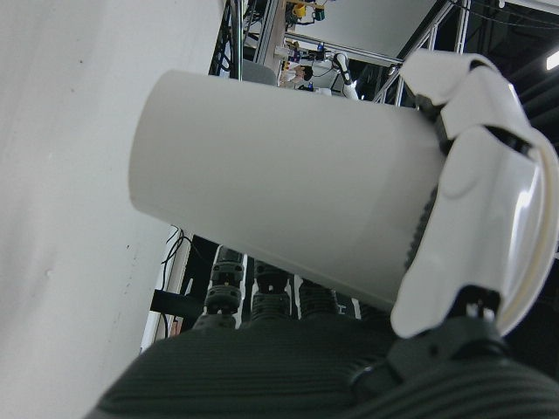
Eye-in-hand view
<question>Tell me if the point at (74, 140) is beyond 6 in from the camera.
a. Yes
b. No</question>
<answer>a</answer>
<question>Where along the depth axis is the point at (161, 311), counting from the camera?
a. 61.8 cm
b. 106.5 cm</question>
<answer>a</answer>
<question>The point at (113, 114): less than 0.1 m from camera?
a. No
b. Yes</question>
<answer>a</answer>
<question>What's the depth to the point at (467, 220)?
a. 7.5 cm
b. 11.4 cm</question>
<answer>a</answer>
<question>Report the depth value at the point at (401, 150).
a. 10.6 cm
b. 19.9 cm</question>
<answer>a</answer>
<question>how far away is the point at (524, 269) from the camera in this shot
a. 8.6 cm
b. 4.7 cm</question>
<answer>a</answer>
